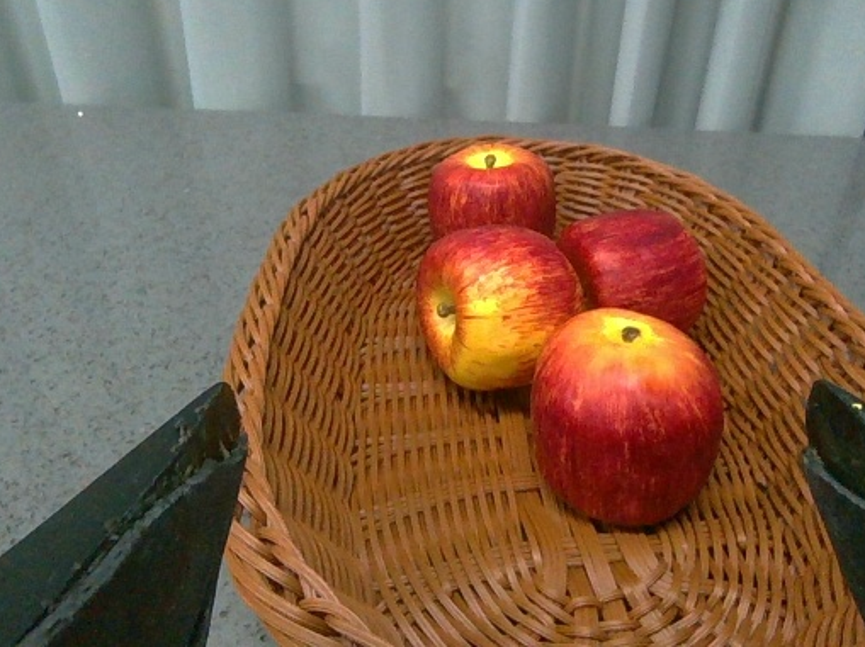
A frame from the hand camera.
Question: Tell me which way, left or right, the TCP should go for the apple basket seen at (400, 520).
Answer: Left

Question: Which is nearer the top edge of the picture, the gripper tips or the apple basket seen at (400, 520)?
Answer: The gripper tips

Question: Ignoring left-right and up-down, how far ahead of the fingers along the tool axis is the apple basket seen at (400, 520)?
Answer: 0.084 meters

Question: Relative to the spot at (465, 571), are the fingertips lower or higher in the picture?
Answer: Higher

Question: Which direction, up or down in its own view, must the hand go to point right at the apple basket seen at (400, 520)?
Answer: Down

